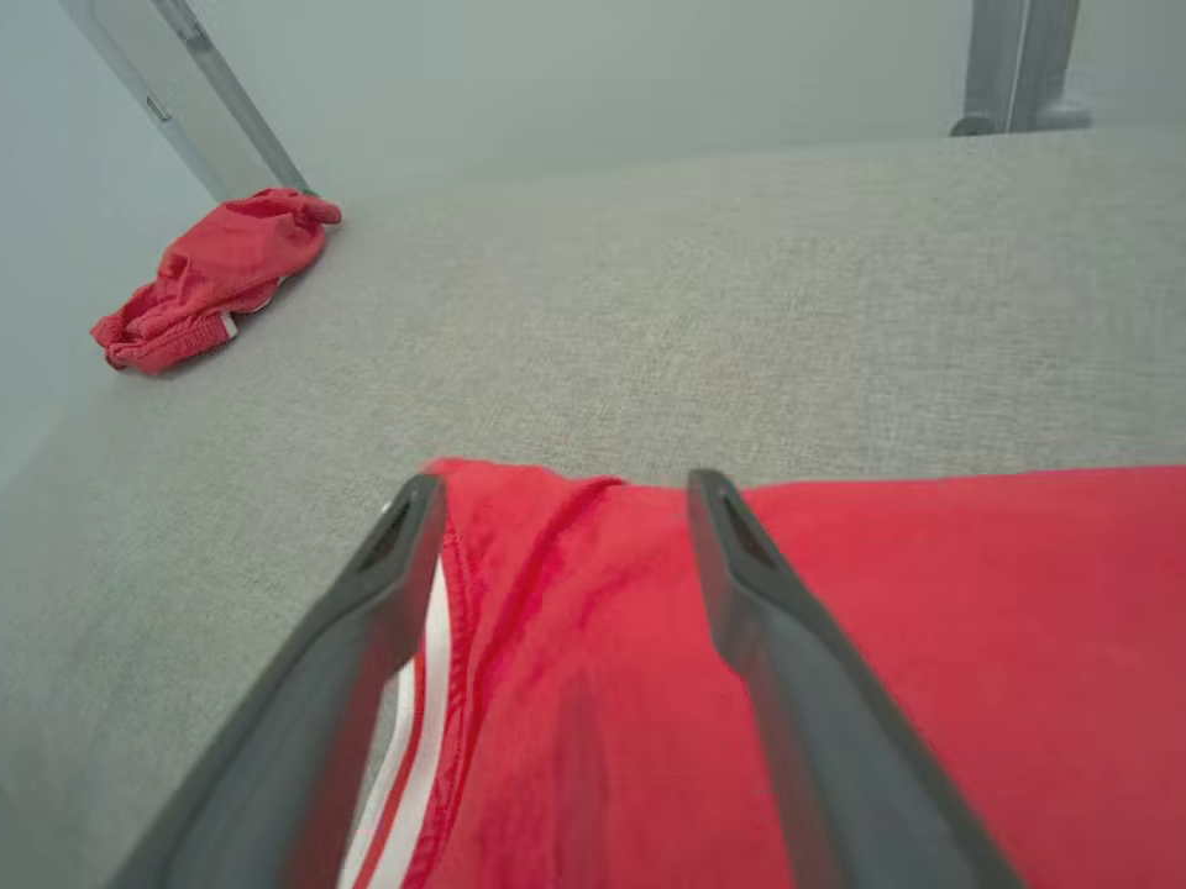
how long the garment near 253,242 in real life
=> Maybe 19.0 cm.
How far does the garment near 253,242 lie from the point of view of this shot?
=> Somewhere near 43.2 cm.
